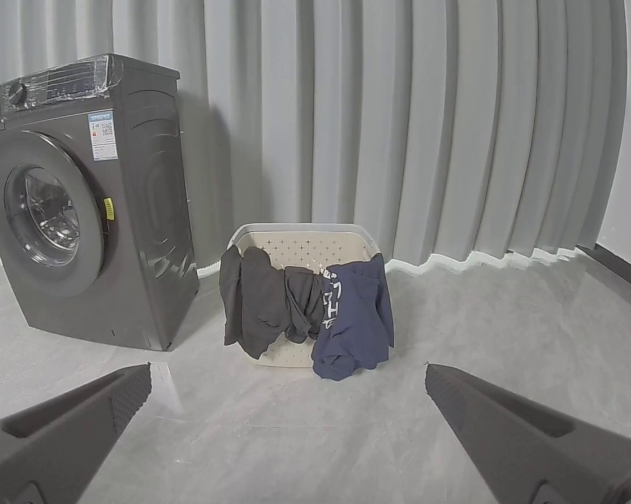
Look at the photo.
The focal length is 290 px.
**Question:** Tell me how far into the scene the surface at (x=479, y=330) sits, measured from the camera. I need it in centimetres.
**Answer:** 97.7 centimetres

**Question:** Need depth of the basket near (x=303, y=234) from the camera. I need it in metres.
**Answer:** 0.899 metres

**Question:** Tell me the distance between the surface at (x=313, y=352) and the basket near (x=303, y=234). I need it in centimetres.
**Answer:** 35.2 centimetres

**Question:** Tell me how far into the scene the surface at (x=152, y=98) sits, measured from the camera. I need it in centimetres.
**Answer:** 65.6 centimetres

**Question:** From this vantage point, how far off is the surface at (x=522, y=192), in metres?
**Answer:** 1.282 metres

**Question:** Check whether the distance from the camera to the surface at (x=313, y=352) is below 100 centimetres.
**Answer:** yes

